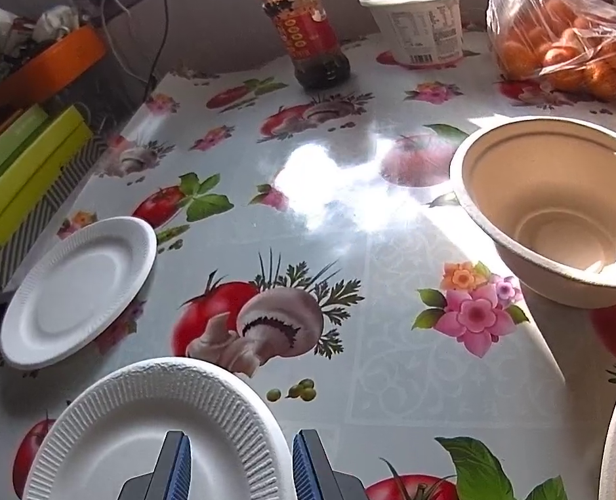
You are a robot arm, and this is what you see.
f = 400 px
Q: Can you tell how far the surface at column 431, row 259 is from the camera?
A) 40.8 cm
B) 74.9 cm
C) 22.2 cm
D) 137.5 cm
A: C
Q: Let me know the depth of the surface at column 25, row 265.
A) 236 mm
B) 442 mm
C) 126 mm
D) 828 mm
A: B
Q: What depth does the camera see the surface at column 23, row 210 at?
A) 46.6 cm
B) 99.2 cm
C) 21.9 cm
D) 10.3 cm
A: A
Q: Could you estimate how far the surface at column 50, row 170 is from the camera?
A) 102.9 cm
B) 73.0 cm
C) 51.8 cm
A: C
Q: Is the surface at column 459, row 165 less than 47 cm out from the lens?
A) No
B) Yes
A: B
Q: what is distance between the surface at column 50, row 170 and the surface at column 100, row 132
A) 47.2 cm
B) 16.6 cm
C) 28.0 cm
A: B
